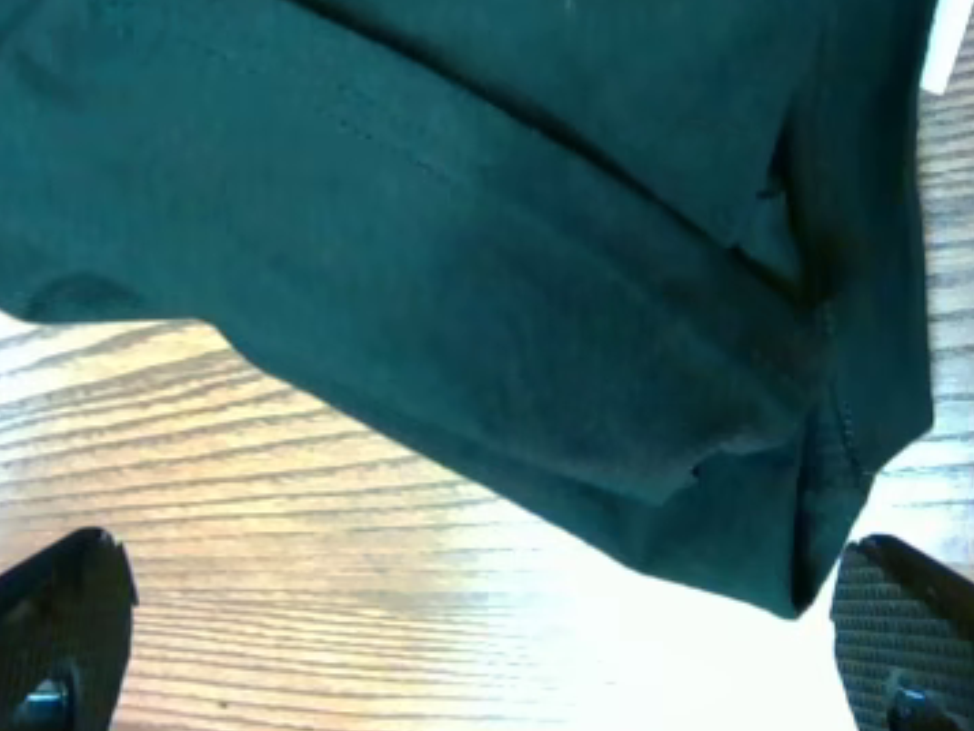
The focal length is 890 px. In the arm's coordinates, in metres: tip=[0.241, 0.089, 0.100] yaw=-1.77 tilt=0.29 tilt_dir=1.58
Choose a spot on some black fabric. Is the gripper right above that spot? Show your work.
Black fabric: at (388, 66)
Spot straight below the gripper: (624, 199)
Gap right in the picture ~ -0.052 m
Gap up in the picture ~ 0.023 m
Picture right, in the arm's axes = (cos(yaw), sin(yaw)) = (cos(-1.77), sin(-1.77)) = (-0.198, -0.980)
Picture up, in the arm's axes = (-sin(yaw), cos(yaw)) = (0.980, -0.198)
Move = gap right * picture right + gap up * picture up = -0.052 * (-0.198, -0.980) + 0.023 * (0.980, -0.198) = (0.033, 0.046) m
Target = tip + move = (0.241, 0.089) + (0.033, 0.046) = (0.274, 0.135) m
Length of the move = sqrt(0.033**2 + 0.046**2) = 0.057 m
Lined up (within 0.02 m)? 0.057 >= 0.02, so no
